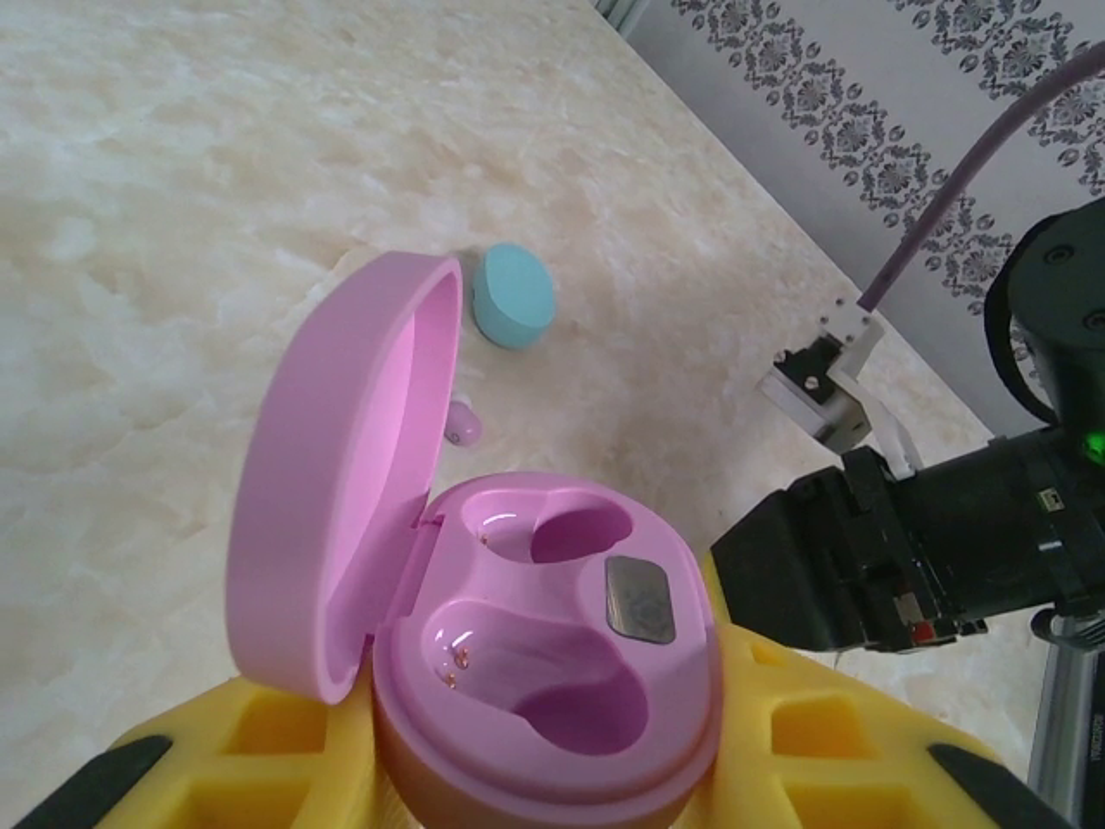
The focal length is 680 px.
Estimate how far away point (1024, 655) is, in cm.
44.8
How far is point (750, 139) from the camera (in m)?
0.74
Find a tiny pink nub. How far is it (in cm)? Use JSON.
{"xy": [461, 418], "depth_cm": 30.6}
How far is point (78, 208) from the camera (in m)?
0.28
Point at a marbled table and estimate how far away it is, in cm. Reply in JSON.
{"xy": [173, 175], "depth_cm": 31.7}
